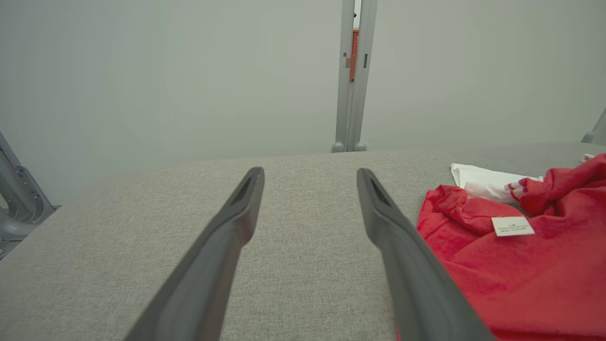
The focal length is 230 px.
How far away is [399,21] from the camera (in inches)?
22.45

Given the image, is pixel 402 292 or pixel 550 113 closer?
pixel 402 292

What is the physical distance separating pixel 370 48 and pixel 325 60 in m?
0.118

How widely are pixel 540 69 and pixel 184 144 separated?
109.4 cm

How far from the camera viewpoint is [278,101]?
25.82 inches

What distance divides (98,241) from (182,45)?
19.62 inches

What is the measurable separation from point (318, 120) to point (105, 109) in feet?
1.954

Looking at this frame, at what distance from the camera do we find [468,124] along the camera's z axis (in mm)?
735

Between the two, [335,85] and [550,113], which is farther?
[550,113]

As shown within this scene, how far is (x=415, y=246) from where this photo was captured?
6.7cm

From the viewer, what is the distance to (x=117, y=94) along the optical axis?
23.70 inches

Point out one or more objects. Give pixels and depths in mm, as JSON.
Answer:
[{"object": "small white label", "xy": [512, 225], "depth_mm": 189}, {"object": "grey upright post", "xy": [361, 82], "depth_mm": 643}, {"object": "crumpled red garment", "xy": [497, 270], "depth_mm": 177}]

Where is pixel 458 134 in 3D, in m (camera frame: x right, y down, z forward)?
(0.505, -0.092, 0.748)

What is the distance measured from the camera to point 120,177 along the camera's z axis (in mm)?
375

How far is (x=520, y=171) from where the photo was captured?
0.347m

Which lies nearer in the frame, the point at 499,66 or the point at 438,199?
the point at 438,199

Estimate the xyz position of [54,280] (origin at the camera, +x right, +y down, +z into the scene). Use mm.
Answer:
(-240, 114, 206)

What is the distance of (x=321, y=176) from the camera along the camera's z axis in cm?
33.8
